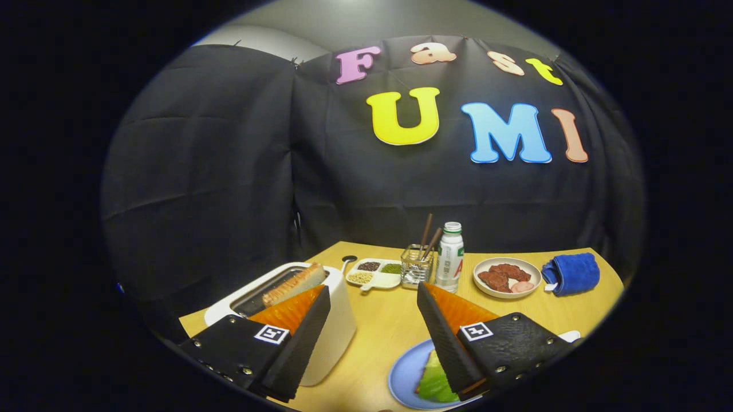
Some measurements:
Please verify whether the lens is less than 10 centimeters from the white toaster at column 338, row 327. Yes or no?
No.
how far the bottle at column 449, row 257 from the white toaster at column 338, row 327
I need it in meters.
About 0.27 meters apart.
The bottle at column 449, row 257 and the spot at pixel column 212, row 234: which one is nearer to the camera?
The bottle at column 449, row 257 is the nearer one.
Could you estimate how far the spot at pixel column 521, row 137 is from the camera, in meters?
The depth is 0.49 meters.
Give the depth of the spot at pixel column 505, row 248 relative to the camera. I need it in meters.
About 0.59 meters from the camera.
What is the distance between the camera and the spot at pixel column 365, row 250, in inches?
Depth: 28 inches.
